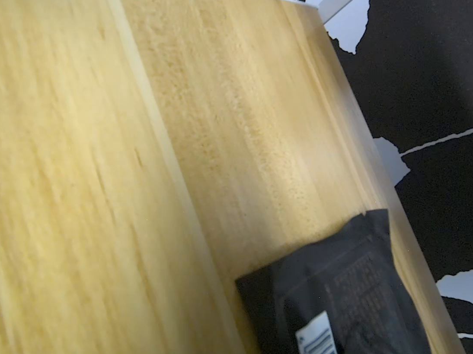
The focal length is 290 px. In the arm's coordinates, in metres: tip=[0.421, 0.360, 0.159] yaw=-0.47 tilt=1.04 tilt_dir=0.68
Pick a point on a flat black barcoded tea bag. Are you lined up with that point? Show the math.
Flat black barcoded tea bag: at (349, 306)
Spot straight below the gripper: (200, 334)
Gap right in the image ≈ 0.042 m
Gap up in the image ≈ 0.009 m
Image right, in the arm's axes = (cos(yaw), sin(yaw)) = (cos(-0.47), sin(-0.47)) = (0.892, -0.453)
Image up, in the arm's axes = (-sin(yaw), cos(yaw)) = (0.453, 0.892)
Move = gap right × image right + gap up × image up = 0.042 × (0.892, -0.453) + 0.009 × (0.453, 0.892) = (0.042, -0.011) m
Target = tip + move = (0.421, 0.360) + (0.042, -0.011) = (0.463, 0.349) m
Distance to move = √(0.042² + (-0.011)²) = 0.043 m
Lined up (within 0.02 m)? 0.043 ≥ 0.02, so no
